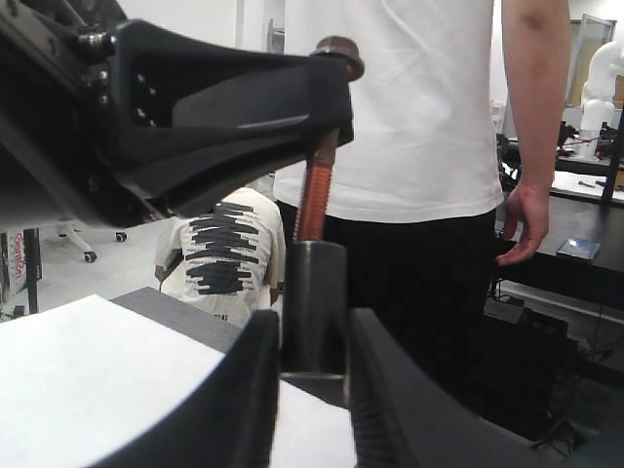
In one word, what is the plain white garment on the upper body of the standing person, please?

T-shirt

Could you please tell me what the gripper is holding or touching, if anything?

The gripper's dark fingertips appear to be around a dark cylindrical piece attached to a reddish-brown rod.

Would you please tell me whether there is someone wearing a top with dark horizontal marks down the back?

Yes, a person in the background is wearing a light top with dark horizontal marks down the back.

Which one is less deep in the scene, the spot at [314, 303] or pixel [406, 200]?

the spot at [314, 303]

